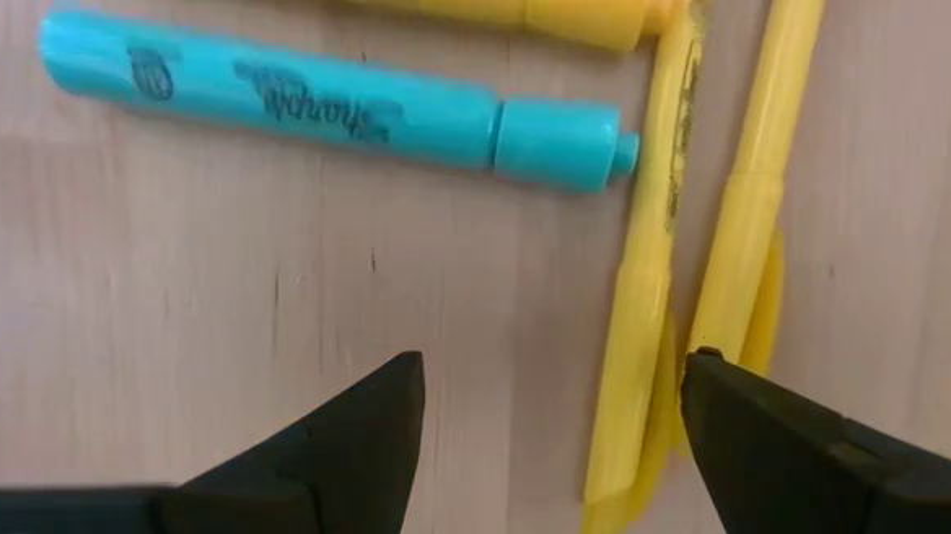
Q: how far to strafe and how far to raise or lower to aim at the yellow marker near (603, 23)
Reply in plain English.
A: Along its own axes, the gripper should go toward the yellow marker near (603, 23) by 12 mm right and 70 mm up.
Q: How big is the sideways gap from the hand to the blue marker near (135, 64), and which way? Reply in plain English.
A: The lateral move that lines the hand up with the blue marker near (135, 64) is 82 mm left.
Q: Tell me whether the blue marker near (135, 64) is above or below the gripper axis in the wrist view, and how far. Reply in plain English.
A: Seen from the wrist camera, the blue marker near (135, 64) sits off the gripper axis vertically, at 62 mm up.
